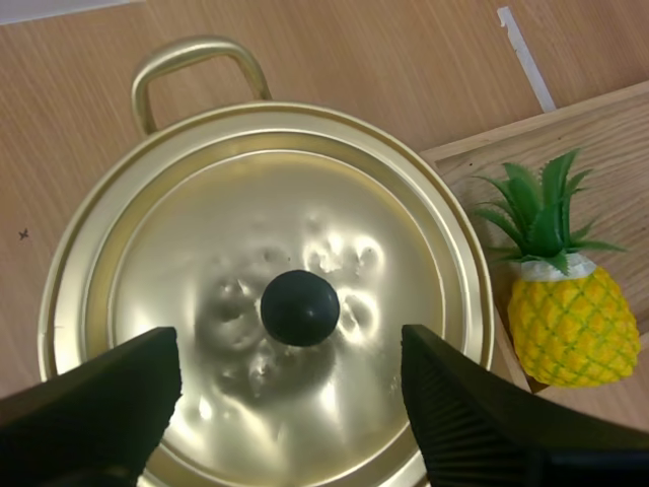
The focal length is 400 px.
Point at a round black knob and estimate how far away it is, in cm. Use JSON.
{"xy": [300, 306], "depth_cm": 12.7}
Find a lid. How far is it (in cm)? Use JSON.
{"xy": [241, 195], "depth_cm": 16.0}
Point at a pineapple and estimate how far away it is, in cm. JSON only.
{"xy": [573, 329], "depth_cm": 19.3}
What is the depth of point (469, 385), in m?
0.07
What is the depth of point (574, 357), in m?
0.19
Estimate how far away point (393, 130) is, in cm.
26.0
